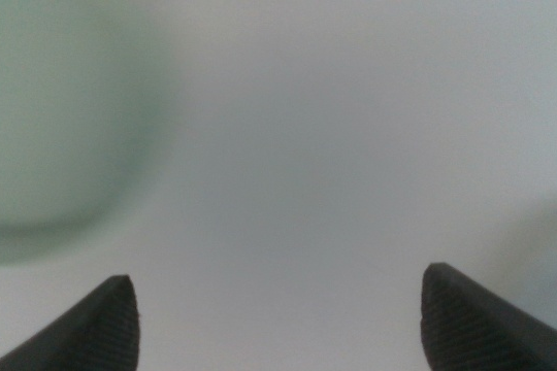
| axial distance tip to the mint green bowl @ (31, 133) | 6.1 inches |
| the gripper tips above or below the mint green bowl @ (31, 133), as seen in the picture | below |
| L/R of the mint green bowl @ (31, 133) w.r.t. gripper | left |
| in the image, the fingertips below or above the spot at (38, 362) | above |
